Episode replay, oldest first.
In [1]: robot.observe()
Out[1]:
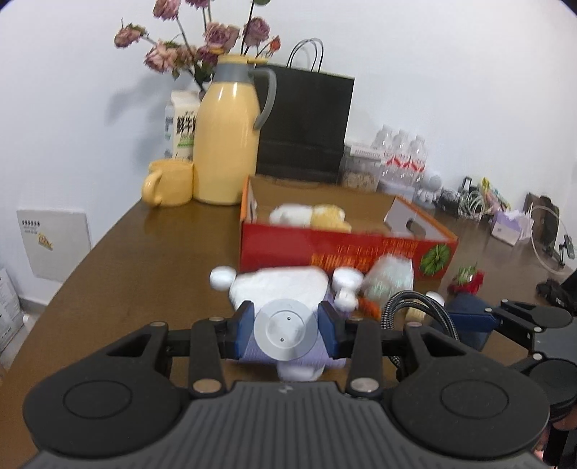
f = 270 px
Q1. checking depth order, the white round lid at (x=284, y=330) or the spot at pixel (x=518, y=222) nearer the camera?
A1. white round lid at (x=284, y=330)

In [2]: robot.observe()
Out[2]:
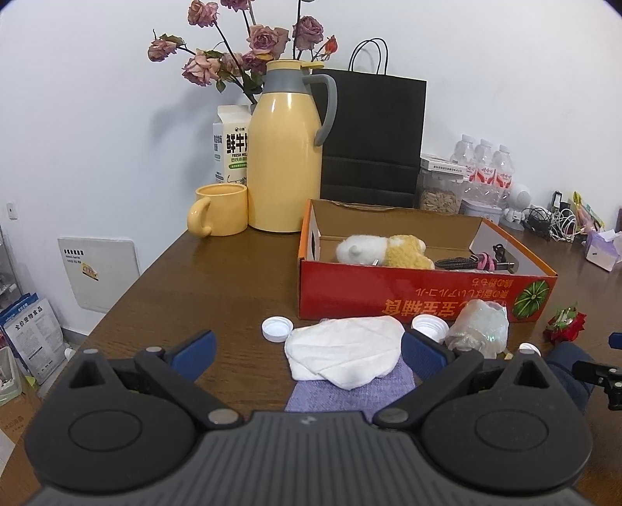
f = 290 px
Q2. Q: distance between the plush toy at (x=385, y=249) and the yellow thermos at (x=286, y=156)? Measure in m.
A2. 0.230

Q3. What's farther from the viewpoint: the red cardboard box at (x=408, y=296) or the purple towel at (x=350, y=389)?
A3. red cardboard box

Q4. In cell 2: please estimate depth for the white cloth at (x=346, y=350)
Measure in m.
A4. 0.237

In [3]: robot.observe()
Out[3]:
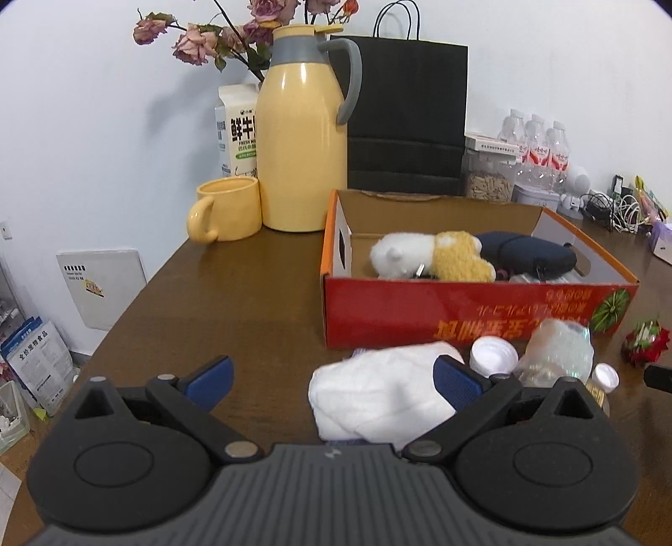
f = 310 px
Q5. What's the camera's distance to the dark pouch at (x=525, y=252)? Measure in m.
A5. 0.272

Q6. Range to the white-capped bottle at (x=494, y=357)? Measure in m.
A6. 0.216

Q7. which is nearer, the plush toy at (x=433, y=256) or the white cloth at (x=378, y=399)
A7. white cloth

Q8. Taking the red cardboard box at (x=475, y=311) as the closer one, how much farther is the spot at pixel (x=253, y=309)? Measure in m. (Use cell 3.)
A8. 0.080

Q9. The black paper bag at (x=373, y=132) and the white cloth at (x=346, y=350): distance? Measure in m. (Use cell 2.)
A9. 0.493

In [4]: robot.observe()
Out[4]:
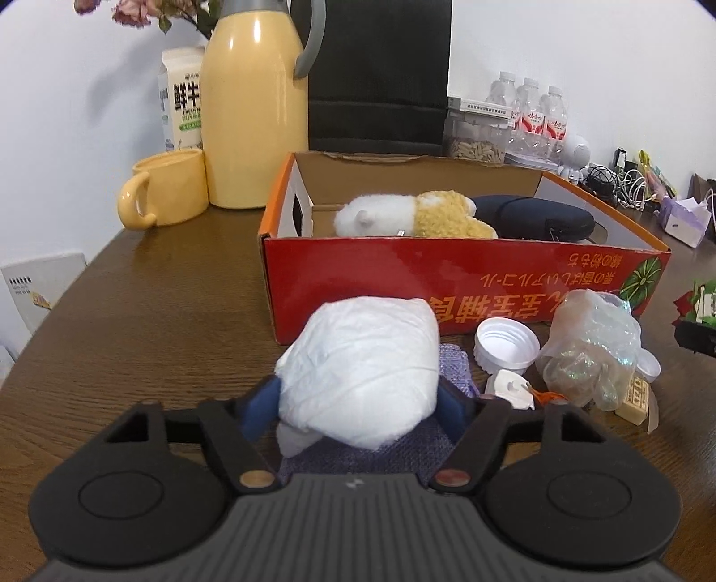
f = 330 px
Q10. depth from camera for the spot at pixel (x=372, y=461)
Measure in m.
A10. 0.126

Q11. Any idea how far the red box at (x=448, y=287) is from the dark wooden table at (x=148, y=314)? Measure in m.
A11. 0.209

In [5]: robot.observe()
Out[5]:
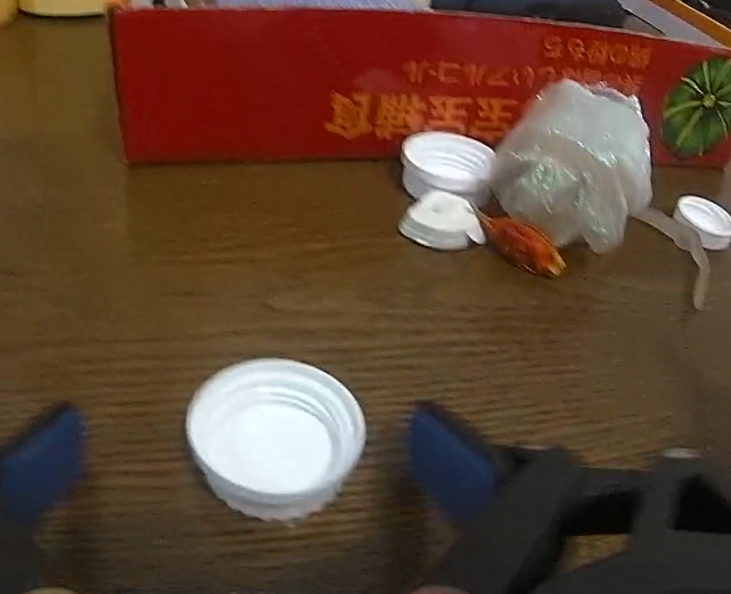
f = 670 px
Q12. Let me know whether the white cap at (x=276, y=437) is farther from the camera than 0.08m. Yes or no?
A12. yes

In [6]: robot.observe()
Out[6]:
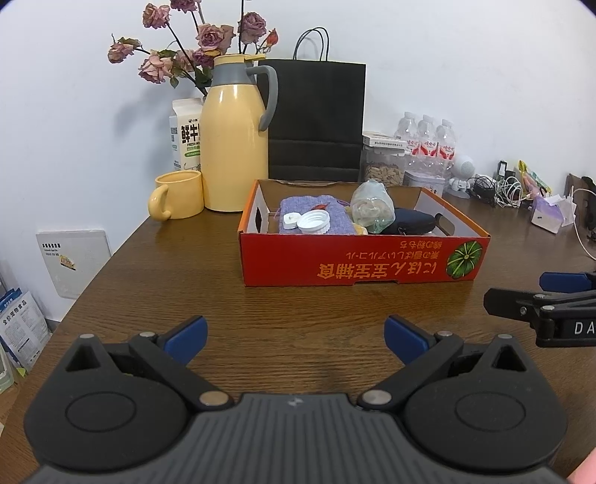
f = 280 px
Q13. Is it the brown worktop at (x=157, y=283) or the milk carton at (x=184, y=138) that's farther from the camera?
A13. milk carton

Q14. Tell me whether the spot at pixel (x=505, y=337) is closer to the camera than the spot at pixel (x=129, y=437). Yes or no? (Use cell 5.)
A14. no

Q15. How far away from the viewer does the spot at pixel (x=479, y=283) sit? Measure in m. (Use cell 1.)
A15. 0.328

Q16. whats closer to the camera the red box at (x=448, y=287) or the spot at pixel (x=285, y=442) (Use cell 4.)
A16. spot at pixel (x=285, y=442)

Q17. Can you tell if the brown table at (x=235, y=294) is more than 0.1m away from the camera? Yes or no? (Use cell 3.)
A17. yes

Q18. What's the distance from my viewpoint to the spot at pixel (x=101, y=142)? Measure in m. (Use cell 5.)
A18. 0.283

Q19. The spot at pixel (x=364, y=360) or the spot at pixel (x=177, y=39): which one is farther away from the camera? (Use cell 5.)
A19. spot at pixel (x=177, y=39)

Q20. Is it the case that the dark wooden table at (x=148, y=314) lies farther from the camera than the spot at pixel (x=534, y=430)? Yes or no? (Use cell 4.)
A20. yes

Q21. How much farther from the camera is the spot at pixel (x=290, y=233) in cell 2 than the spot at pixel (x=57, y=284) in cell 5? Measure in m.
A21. 0.310

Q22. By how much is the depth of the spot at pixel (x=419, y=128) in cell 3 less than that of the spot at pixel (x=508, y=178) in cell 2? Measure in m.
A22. 0.131

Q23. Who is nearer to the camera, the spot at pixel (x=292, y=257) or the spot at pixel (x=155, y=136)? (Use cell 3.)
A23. spot at pixel (x=292, y=257)

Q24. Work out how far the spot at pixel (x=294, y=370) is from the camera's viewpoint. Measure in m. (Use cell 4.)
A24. 0.133

